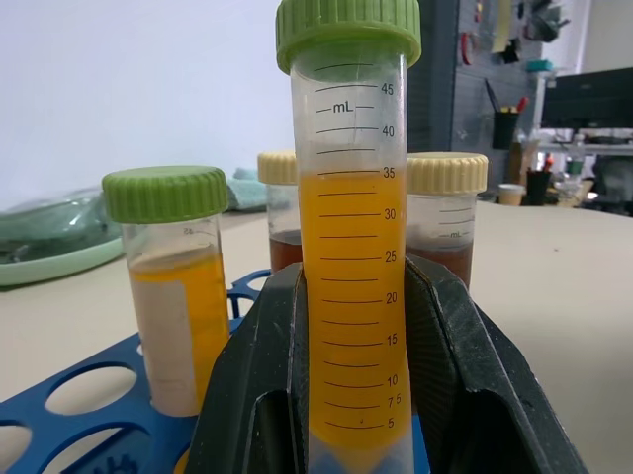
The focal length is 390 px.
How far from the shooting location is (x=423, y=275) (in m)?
0.083

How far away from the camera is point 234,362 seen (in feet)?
0.208

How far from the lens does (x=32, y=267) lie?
34.3cm

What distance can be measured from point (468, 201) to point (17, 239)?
1.366 ft

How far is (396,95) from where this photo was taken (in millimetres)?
84

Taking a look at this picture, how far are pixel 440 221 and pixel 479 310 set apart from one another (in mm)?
72

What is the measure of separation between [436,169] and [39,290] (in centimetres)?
35.0

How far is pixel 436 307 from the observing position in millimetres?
71

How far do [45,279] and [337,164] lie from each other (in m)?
0.376

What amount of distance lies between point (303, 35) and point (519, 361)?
0.073m

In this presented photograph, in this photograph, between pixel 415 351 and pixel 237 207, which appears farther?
pixel 237 207

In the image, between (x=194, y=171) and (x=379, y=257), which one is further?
(x=194, y=171)

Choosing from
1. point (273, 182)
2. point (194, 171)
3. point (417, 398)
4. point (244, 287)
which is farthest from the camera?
point (244, 287)

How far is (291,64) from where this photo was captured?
8.8 centimetres

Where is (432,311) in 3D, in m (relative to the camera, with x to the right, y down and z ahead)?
(0.021, 0.013, 0.071)

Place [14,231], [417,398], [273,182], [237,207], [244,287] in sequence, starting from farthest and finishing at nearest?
[237,207], [14,231], [244,287], [273,182], [417,398]

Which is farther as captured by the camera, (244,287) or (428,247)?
(244,287)

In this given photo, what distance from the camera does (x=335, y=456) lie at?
3.76 inches

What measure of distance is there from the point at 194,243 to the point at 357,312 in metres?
0.055

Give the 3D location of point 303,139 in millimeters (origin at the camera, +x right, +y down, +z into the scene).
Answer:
(-3, -23, 89)

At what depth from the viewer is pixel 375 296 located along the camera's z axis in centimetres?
8.8

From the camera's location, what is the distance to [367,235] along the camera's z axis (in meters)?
0.086

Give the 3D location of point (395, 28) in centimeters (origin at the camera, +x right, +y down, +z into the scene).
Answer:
(1.6, -4.2, 7.7)
